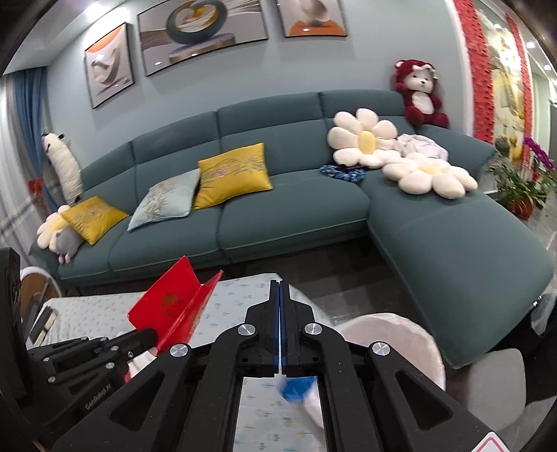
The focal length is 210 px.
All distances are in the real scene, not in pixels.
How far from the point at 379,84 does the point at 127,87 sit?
6.663 feet

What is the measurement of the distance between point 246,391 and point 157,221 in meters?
1.002

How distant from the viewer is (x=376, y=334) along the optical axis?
0.390 metres

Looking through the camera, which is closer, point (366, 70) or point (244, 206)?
point (244, 206)

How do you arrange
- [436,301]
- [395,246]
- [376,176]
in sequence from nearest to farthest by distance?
[436,301] < [395,246] < [376,176]

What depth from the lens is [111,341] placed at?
0.375 ft

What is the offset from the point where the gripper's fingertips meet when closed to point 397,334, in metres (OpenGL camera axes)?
(0.240, -0.171, -0.234)

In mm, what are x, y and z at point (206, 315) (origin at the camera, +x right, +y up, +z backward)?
(-181, -200, -486)

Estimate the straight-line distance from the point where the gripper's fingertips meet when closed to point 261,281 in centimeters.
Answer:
43.6

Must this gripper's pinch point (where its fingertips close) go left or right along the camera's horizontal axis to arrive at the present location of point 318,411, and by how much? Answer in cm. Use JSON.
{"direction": "right", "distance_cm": 5.7}

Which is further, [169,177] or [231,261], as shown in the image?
[169,177]

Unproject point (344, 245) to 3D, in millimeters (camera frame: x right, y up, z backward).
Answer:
(386, -68, -1261)

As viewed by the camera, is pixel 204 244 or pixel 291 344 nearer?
pixel 291 344

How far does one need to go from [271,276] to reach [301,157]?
952 millimetres

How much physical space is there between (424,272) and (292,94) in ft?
4.427

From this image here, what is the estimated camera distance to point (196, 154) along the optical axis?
1.313 metres

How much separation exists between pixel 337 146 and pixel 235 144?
2.159ft

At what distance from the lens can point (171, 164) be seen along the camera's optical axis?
131.0 centimetres

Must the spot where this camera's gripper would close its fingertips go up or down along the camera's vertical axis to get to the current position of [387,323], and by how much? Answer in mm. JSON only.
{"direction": "down", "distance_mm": 142}

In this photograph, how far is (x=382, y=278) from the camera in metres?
1.005

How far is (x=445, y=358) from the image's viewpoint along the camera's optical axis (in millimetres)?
376

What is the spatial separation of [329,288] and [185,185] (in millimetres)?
957

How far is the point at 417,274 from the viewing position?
56.1 cm

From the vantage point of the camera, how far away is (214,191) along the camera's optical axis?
107.0cm

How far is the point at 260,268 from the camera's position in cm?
121.7

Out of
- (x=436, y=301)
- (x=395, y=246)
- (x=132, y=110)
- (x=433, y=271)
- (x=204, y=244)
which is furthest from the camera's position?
(x=132, y=110)

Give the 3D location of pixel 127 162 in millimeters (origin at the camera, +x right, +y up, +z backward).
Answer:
(-1178, 557, -1303)
